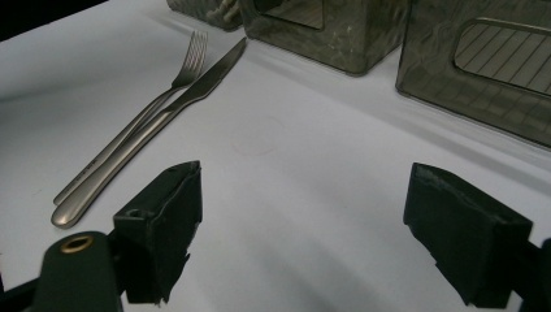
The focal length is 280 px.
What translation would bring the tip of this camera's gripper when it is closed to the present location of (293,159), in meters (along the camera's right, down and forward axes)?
(0.003, -0.007, 0.070)

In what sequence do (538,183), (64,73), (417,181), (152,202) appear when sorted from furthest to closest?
(64,73) → (538,183) → (417,181) → (152,202)

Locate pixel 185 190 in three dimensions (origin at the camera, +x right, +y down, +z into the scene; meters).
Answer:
(-0.025, 0.009, 0.078)

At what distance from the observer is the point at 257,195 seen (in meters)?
0.17

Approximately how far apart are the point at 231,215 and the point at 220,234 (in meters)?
0.01

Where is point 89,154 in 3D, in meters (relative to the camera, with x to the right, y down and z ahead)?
(-0.146, -0.002, 0.220)

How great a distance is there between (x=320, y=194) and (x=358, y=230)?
0.096 ft

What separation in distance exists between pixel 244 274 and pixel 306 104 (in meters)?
0.13

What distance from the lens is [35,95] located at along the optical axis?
0.30m

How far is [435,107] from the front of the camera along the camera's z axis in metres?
0.19

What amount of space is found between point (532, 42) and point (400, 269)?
0.22 meters

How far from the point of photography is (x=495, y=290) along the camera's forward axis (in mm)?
66

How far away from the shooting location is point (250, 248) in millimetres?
148

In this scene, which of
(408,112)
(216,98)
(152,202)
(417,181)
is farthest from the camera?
(216,98)

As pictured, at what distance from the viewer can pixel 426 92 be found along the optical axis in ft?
0.62

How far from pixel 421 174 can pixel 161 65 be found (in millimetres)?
283

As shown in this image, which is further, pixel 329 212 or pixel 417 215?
pixel 329 212

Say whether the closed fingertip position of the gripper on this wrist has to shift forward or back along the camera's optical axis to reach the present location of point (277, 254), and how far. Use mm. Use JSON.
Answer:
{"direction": "forward", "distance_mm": 31}

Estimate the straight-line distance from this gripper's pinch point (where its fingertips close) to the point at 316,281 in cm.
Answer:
5.5

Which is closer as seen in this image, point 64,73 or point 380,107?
point 380,107

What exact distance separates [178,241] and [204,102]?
0.595ft

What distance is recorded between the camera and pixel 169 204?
69 millimetres

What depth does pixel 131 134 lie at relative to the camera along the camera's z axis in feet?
0.73

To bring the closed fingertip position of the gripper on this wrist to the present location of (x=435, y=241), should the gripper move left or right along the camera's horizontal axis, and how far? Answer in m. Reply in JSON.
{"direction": "right", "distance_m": 0.038}

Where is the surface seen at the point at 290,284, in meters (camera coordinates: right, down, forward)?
(0.008, 0.060, 0.133)

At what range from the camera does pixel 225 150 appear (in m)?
0.20

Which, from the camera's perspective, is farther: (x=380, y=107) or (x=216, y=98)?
(x=216, y=98)
